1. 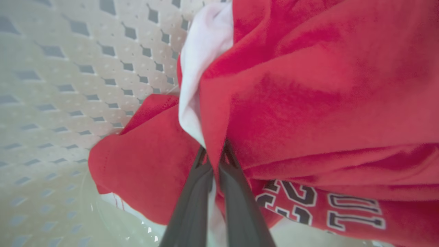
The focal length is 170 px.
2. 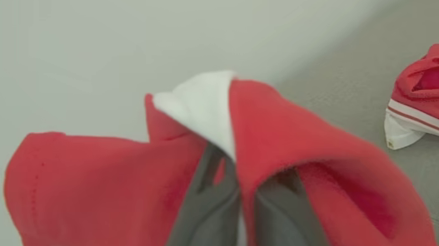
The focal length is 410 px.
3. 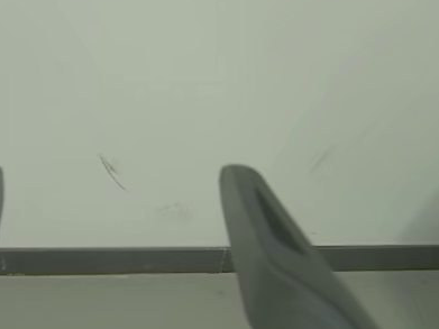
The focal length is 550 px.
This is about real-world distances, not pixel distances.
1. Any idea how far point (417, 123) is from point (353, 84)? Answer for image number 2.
16.6 cm
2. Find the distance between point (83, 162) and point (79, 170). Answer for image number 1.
0.7 cm
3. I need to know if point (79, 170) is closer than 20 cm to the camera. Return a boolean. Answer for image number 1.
true
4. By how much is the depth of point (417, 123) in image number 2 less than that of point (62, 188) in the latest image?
22.1 cm
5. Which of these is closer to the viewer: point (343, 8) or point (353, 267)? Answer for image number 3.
point (343, 8)
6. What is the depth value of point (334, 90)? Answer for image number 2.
58.6 cm
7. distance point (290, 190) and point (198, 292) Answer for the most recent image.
17.6 cm
